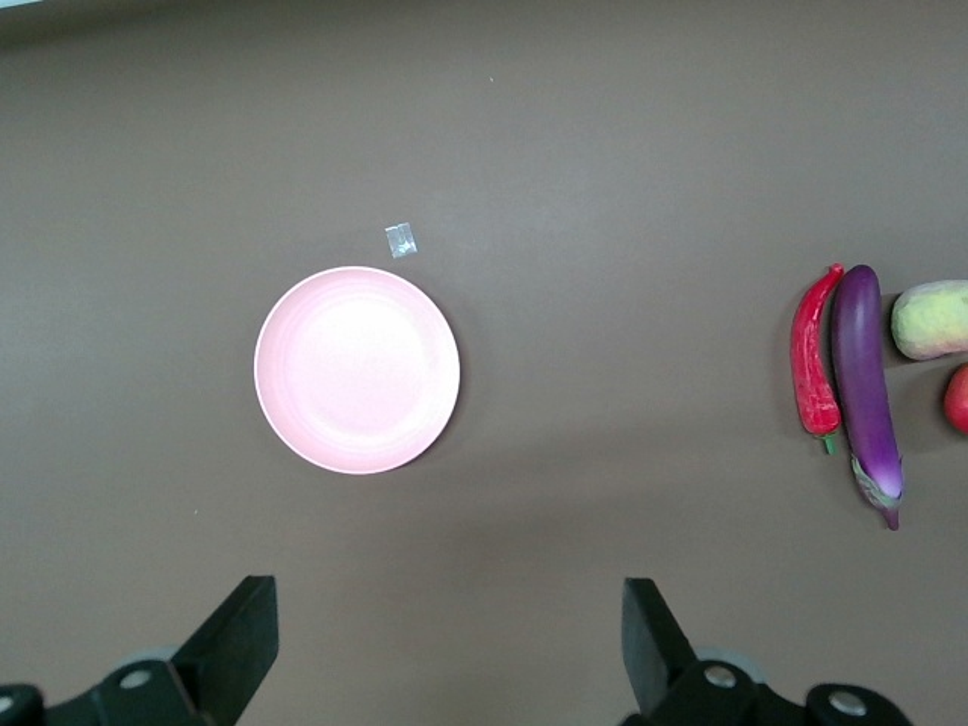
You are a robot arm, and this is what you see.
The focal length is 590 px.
Q: Width of the pink plate greater than 8 cm? Yes or no?
A: yes
